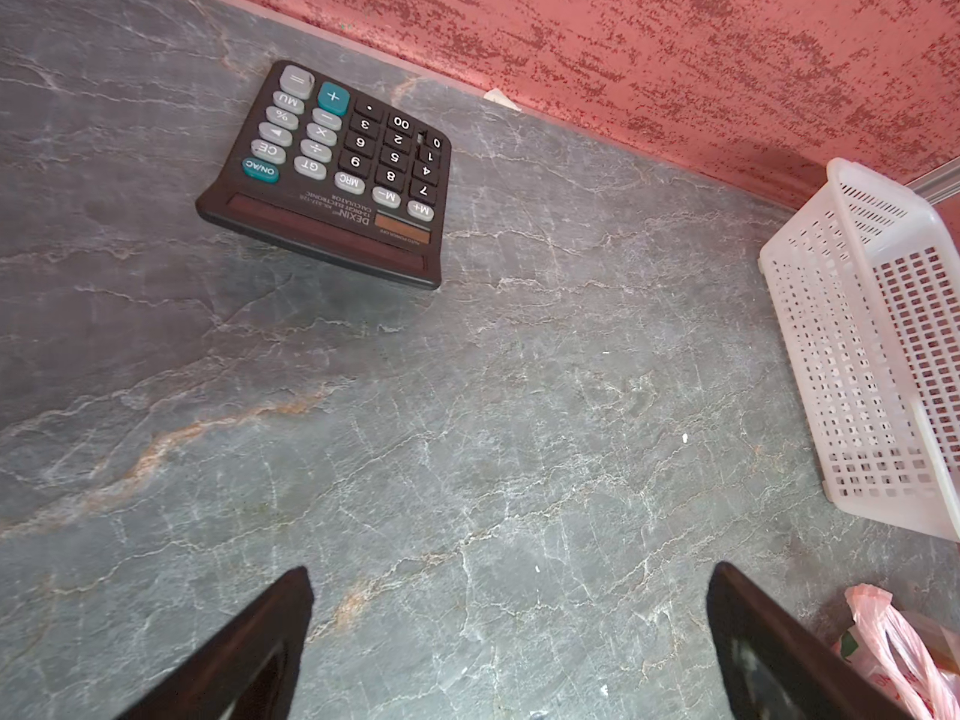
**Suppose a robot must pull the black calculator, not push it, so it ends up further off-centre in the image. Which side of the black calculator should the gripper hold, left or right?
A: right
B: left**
B: left

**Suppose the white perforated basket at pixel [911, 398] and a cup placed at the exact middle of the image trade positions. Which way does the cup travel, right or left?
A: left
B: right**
B: right

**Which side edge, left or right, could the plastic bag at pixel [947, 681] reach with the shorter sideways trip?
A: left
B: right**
B: right

